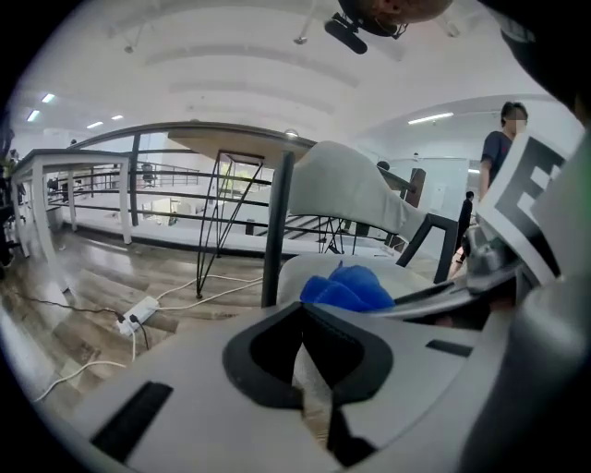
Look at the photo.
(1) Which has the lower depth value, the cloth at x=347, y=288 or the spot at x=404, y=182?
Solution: cloth at x=347, y=288
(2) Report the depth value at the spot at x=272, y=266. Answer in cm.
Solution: 15.5
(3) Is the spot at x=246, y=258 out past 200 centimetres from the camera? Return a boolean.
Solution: False
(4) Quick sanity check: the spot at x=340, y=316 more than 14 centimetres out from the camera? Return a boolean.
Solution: False
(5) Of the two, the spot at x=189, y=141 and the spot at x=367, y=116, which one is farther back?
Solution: spot at x=367, y=116
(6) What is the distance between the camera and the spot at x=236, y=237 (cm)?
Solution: 118.5
